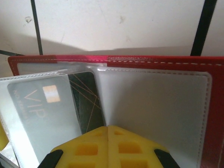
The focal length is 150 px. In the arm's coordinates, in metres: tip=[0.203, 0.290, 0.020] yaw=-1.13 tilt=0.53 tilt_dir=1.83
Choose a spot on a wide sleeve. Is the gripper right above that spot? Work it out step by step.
Wide sleeve: pixel (153, 112)
Where the gripper would land: (112, 128)
Offset right in the picture: about 0.025 m
Offset up in the picture: about 0.019 m
Picture right, in the arm's axes = (cos(yaw), sin(yaw)) = (cos(-1.13), sin(-1.13)) = (0.427, -0.904)
Picture up, in the arm's axes = (-sin(yaw), cos(yaw)) = (0.904, 0.427)
Move = offset right * picture right + offset up * picture up = 0.025 * (0.427, -0.904) + 0.019 * (0.904, 0.427) = (0.028, -0.014) m
Target = tip + move = (0.203, 0.290) + (0.028, -0.014) = (0.231, 0.276) m
Length of the move = sqrt(0.028^2 + (-0.014)^2) = 0.031 m
Lined up (within 0.02 m)? 0.031 >= 0.02, so no
